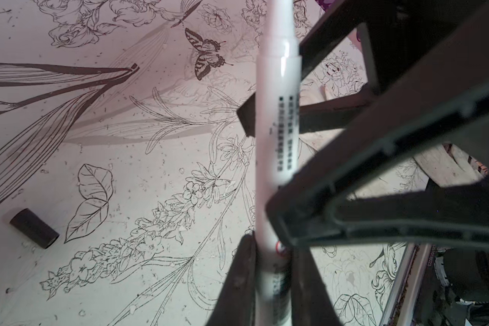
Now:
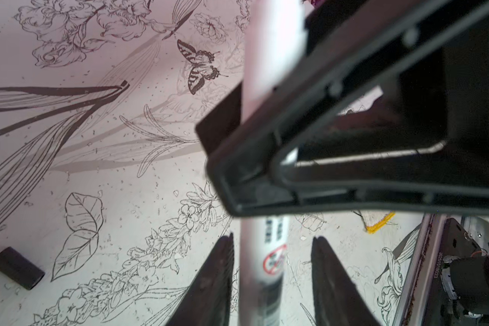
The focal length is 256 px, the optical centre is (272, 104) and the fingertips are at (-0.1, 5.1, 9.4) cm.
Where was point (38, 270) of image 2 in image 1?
[53, 232]
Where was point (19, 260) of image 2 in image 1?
[36, 221]
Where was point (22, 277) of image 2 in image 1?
[39, 237]
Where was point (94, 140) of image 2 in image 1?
[105, 117]
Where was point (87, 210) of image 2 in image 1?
[98, 181]
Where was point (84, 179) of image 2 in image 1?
[95, 152]
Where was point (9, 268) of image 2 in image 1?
[26, 227]
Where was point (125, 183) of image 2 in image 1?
[133, 158]
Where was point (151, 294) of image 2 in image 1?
[156, 261]
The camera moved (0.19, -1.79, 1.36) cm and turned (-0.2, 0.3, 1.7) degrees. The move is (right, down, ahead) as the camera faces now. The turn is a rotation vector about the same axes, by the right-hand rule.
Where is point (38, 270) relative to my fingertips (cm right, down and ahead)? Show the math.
Match in image 1: (53, 232)
Lens distortion: small
With the camera's turn undone = (53, 232) rotated by (0.2, -0.3, -1.7) degrees = (55, 238)
Disparity in y = 238 - 270 = -32 px
Pixels from centre = 238 - 104 = 134 px
Depth = (focal length × move down - pixels from centre × move ahead) / disparity = (256 × (-1.79) - 134 × 1.36) / (-32) = (-458.24 - 182.24) / (-32) = -640.48 / (-32) = 20.0 cm
Right of the camera ≈ -18.3 cm
Down from the camera ≈ 12.2 cm
Offset = (right, down, depth) - fingertips = (-18.3, 12.2, 20.0) - (-0.1, 5.1, 9.4) = (-18.2, 7.1, 10.6) cm
Would the fingertips close on that exact spot? no
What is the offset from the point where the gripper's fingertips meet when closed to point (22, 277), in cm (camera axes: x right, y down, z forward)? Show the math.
Match in image 1: (39, 237)
Lens distortion: small
With the camera's turn undone = (39, 237) rotated by (0.2, -0.3, -1.7) degrees = (41, 243)
Disparity in y = 243 - 277 = -34 px
Pixels from centre = 243 - 104 = 139 px
Depth = (focal length × move down - pixels from centre × move ahead) / disparity = (256 × (-1.79) - 139 × 1.36) / (-34) = (-458.24 - 189.04) / (-34) = -647.28 / (-34) = 19.0 cm
Right of the camera ≈ -18.5 cm
Down from the camera ≈ 12.0 cm
Offset = (right, down, depth) - fingertips = (-18.5, 12.0, 19.0) - (-0.1, 5.1, 9.4) = (-18.4, 6.9, 9.6) cm
Would the fingertips close on that exact spot? no
